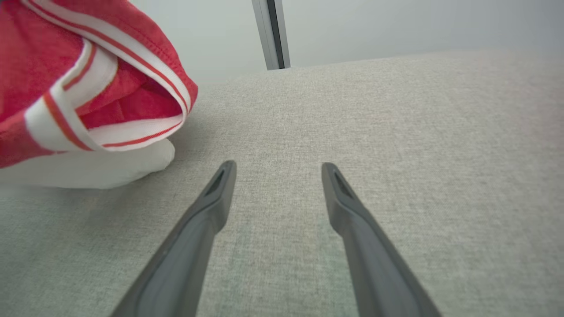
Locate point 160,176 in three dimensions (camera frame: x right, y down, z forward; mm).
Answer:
(-103, 17, 182)

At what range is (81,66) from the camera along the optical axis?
4.02 inches

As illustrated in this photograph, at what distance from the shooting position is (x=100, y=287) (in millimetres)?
123

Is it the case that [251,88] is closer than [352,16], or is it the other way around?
[251,88]

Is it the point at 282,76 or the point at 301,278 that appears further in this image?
the point at 282,76

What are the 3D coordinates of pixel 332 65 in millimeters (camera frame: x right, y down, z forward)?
(71, -125, 295)

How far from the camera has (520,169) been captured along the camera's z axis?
5.17 inches

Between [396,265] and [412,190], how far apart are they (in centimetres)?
8.8

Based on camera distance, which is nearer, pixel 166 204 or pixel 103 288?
pixel 103 288

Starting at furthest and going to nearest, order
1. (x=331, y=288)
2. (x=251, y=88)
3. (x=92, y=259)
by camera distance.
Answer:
(x=251, y=88) > (x=92, y=259) > (x=331, y=288)

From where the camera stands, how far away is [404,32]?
52.1 cm

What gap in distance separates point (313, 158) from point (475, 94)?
0.169m

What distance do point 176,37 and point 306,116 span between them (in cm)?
58.4

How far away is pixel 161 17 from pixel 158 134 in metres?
0.612

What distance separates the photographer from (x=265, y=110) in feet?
0.757

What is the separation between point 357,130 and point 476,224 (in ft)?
0.326

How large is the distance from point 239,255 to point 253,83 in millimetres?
231

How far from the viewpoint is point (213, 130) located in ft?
0.718

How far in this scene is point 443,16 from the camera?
0.485 m

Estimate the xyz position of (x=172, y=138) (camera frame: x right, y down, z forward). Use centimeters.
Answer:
(-11.2, -1.8, 22.2)

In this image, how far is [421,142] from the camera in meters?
0.160

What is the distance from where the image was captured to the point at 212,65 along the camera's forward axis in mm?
643

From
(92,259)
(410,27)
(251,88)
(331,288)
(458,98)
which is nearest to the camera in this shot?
(331,288)
